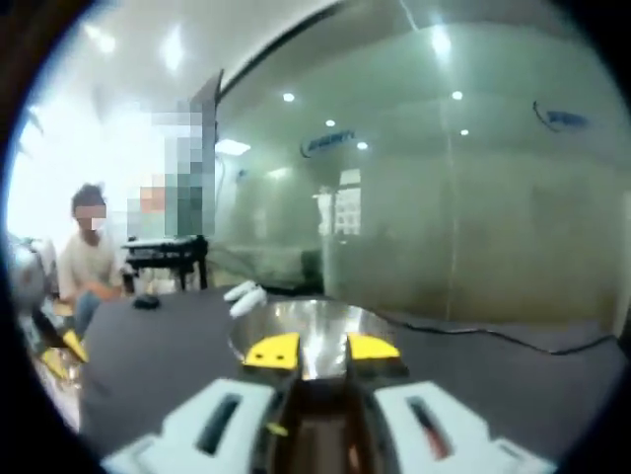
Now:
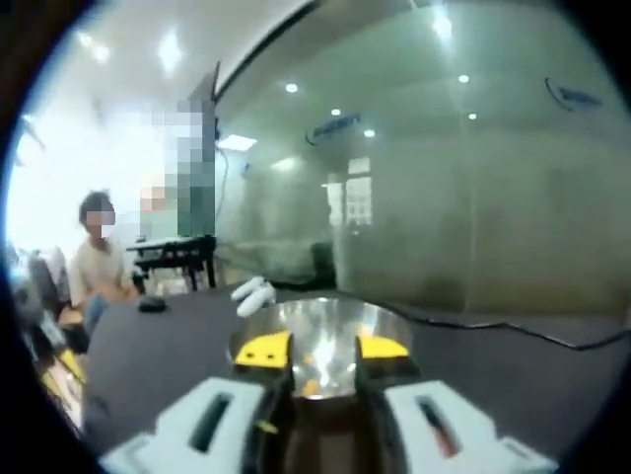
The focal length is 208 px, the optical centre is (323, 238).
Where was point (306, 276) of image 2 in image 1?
[294, 282]
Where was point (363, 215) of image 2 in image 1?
[351, 225]
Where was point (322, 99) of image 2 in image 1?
[319, 110]
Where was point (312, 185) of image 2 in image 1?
[303, 195]
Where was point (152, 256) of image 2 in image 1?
[143, 255]
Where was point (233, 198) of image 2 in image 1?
[225, 203]
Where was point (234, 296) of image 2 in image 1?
[227, 298]
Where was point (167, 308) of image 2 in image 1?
[160, 306]
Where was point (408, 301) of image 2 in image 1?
[393, 307]
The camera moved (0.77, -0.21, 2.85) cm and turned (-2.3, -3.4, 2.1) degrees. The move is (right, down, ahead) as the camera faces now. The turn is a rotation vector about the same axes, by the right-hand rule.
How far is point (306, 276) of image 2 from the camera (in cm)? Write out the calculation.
In image 1: (294, 282)
Lens distortion: small
With the camera's turn undone = (294, 282) rotated by (2.3, 3.4, -2.1) degrees = (308, 274)
Shift in x = 308 − 306 = 2 px, too small to triangulate
Depth by eye ≈ 74.3 cm
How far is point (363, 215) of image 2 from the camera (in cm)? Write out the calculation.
In image 1: (351, 225)
Lens distortion: small
With the camera's turn undone = (351, 225) rotated by (2.3, 3.4, -2.1) degrees = (363, 215)
Shift in x = 363 − 363 = 0 px, too small to triangulate
Depth by eye ≈ 58.9 cm
